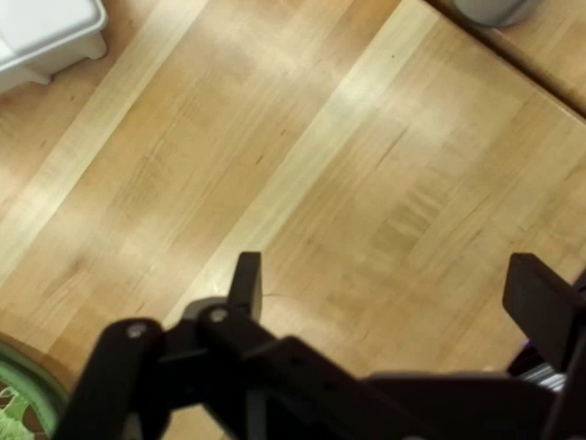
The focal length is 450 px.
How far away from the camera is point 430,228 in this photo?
30.0cm

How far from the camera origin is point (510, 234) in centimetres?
29.7

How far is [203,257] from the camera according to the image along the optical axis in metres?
0.310

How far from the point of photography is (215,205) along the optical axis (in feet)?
1.014

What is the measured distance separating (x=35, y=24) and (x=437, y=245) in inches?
11.06

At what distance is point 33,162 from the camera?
0.317 m

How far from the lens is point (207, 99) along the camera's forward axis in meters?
0.309

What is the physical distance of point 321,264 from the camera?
0.305 metres

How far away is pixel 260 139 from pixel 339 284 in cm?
11.3

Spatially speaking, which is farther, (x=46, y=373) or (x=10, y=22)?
(x=46, y=373)

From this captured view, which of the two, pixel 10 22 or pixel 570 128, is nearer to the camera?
pixel 10 22

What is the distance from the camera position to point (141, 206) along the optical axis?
1.024 feet

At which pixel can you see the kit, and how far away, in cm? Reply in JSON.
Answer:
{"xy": [40, 37], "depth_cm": 26.3}

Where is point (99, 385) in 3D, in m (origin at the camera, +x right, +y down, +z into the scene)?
(-0.038, 0.032, 0.089)

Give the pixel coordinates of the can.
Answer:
[494,9]

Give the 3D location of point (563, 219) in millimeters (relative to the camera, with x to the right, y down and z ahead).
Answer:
(180, -1, 295)

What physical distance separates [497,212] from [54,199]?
11.98 inches

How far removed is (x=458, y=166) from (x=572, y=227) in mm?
86
